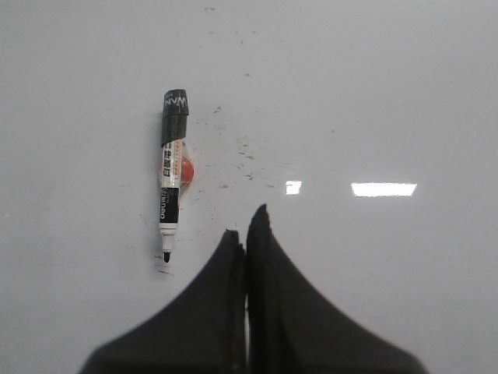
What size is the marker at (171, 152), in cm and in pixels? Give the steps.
Actual size: about 14.0 cm
Edges: (165, 261), (176, 90)
Size in the image = sqrt((176 - 165)^2 + (261 - 90)^2) = 171 px
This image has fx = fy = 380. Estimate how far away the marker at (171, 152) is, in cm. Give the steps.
Distance = focal length * actual size / size in the image = 380 * 14.0 / 171 = 31.1 cm
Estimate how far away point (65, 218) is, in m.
0.330
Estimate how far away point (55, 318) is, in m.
0.322
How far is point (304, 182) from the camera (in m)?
0.328
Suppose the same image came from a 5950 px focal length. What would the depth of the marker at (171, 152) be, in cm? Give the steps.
Distance = focal length * actual size / size in the image = 5950 * 14.0 / 171 = 487.1 cm
